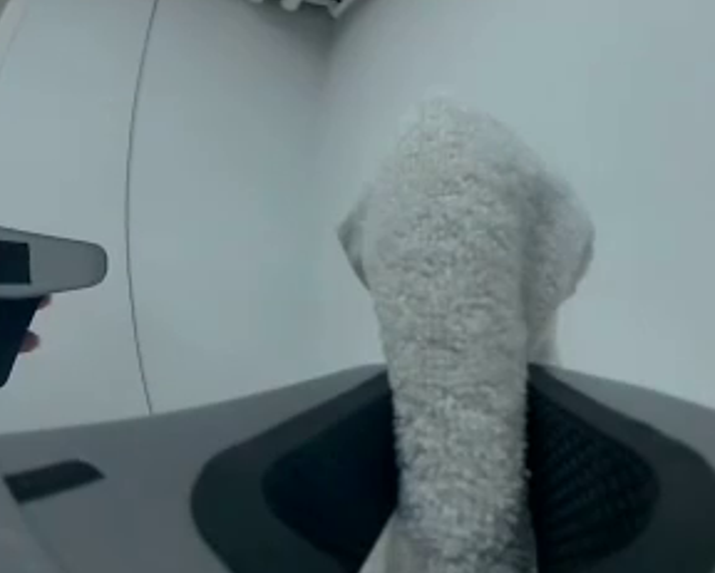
- farther from camera: pixel (343, 274) than pixel (495, 75)? Return a boolean.
- true
- Estimate depth: pixel (227, 130). Give it in m. No need to be exact.
- 1.7 m
- checking depth order, pixel (453, 308) or pixel (319, 83) nearer the camera?
- pixel (453, 308)
- Give me the depth of pixel (199, 219). Give it in m. No need to be exact.
- 1.6 m
- What distance separates pixel (197, 23) from the camera, in m? No need to be exact.
- 1.6 m
- Find the distance between pixel (227, 130) and pixel (453, 308). Give it in m. No need to be exact.
- 1.8 m
